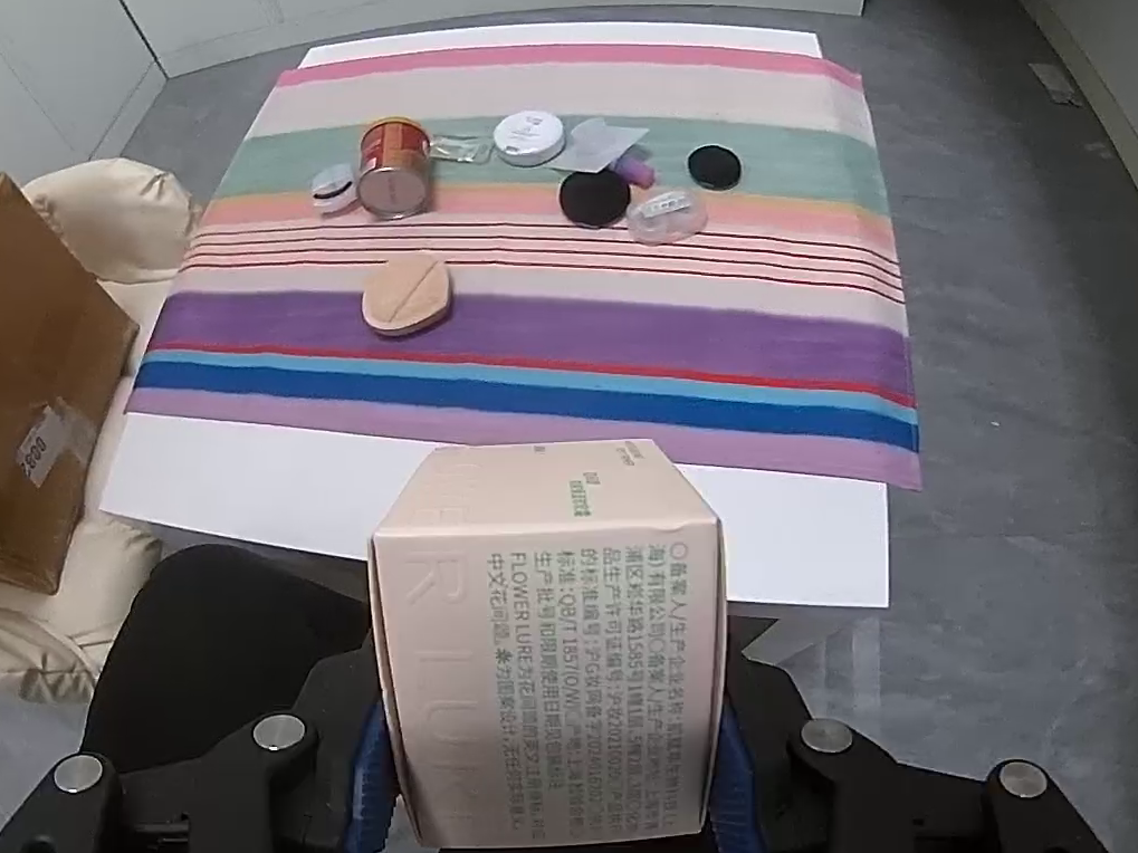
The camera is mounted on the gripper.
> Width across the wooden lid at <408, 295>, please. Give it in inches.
2.7 inches wide.
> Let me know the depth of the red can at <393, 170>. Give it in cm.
About 49.2 centimeters.
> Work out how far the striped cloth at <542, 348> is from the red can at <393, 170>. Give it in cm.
~18.6 centimeters
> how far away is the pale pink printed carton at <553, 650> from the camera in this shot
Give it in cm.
I'd say 8.5 centimeters.
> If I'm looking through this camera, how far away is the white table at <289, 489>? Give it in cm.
It's 44.9 centimeters away.
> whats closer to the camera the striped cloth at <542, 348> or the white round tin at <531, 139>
The striped cloth is closer to the camera.
